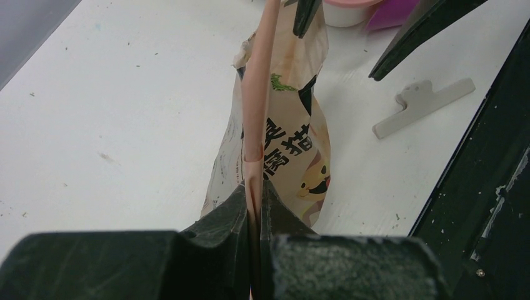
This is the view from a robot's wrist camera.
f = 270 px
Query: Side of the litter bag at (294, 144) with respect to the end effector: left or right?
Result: Right.
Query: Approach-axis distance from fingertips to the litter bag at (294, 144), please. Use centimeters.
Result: About 5.7cm.
